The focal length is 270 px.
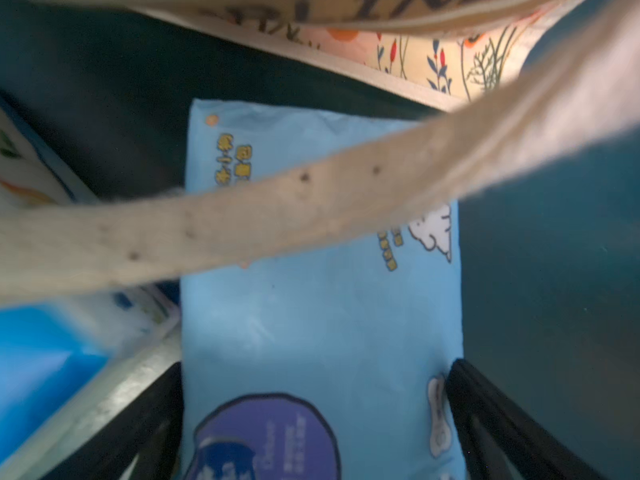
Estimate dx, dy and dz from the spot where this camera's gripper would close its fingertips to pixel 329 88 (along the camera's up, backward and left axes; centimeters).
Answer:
(12.9, -5.6, -0.8)

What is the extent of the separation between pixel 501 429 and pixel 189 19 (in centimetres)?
20.1

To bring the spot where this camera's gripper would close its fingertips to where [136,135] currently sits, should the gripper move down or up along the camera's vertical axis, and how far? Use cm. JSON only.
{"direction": "up", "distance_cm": 9.5}

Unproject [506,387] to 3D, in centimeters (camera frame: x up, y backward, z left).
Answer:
(-8.1, -16.5, -10.9)

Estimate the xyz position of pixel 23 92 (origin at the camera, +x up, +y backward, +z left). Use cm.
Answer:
(6.2, -11.5, 13.5)

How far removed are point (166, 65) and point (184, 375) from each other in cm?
13.7

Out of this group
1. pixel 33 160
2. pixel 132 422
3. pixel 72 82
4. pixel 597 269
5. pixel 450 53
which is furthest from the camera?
pixel 597 269

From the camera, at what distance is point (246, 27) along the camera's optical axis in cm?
14.2

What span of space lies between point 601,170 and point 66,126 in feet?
1.081

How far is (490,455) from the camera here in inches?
2.72

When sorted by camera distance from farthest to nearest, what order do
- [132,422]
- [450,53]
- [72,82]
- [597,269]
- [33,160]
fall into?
1. [597,269]
2. [450,53]
3. [72,82]
4. [33,160]
5. [132,422]

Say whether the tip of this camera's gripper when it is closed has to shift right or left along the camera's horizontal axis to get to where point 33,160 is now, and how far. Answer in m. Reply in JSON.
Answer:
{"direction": "left", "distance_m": 0.109}

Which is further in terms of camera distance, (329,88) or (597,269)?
(597,269)

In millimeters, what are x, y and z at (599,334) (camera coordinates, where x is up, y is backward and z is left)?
(-58, -185, -183)

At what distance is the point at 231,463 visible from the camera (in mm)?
73

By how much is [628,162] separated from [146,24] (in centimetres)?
33.1

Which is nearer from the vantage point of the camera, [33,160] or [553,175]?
[33,160]

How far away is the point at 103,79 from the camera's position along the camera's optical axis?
0.124 m

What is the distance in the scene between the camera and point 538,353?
17.2 centimetres

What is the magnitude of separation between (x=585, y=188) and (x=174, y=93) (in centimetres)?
26.9

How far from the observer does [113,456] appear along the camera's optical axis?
6.9cm

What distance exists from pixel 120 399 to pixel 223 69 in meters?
0.155

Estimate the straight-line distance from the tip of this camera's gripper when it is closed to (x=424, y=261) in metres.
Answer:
0.057

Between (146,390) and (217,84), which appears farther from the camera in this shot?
(217,84)

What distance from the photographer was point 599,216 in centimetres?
19.4

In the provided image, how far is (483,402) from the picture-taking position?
7.3 centimetres

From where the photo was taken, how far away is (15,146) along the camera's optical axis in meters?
0.097
